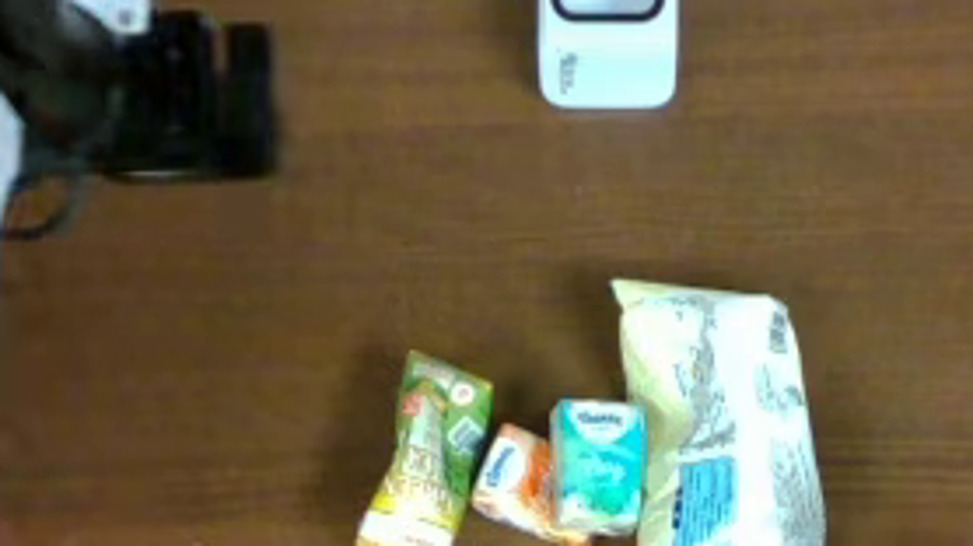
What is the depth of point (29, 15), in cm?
51.2
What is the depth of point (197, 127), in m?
0.66
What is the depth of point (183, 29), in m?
0.66
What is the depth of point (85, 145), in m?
0.64
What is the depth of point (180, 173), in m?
0.67
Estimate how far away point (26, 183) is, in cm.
71.0
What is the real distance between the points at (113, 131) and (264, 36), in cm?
8.3
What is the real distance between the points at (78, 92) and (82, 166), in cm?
7.0
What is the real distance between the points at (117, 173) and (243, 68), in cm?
6.9
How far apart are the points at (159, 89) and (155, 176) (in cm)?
3.6
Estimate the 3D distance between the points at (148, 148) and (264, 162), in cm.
4.7
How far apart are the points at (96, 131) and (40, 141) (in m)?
0.02
